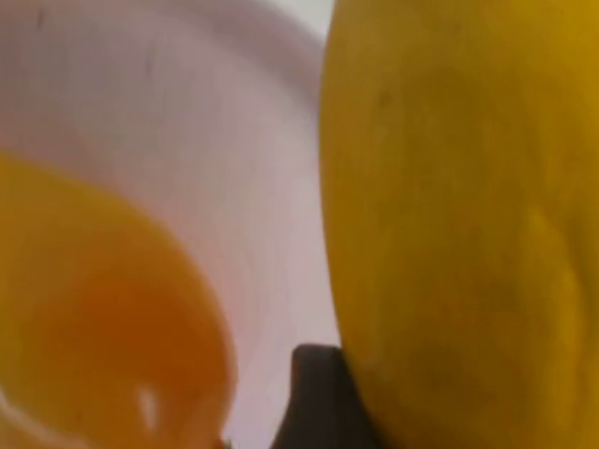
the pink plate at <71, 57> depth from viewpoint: 23.2 centimeters.
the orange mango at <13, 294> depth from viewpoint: 17.9 centimeters.
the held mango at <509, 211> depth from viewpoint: 7.4 centimeters.
